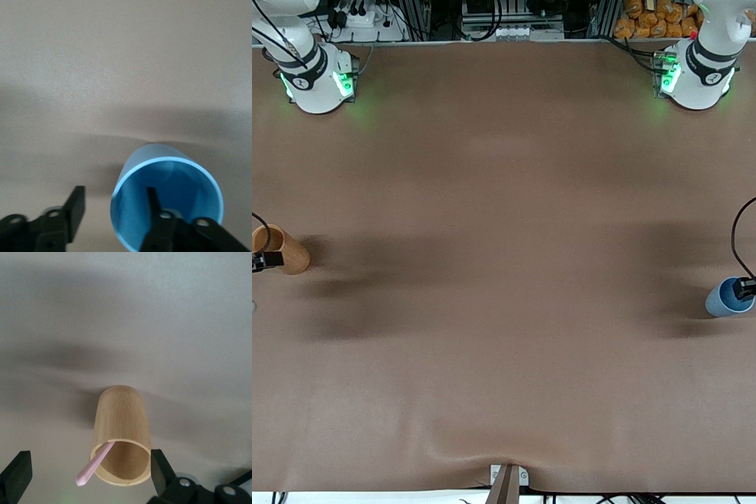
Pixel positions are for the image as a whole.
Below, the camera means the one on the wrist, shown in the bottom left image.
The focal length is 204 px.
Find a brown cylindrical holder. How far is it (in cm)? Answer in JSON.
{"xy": [121, 433], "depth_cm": 23.5}
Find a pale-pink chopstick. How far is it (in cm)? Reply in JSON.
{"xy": [94, 466], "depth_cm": 17.0}
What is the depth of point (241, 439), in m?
0.368
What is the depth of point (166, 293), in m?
0.264
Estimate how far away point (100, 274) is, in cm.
25.9
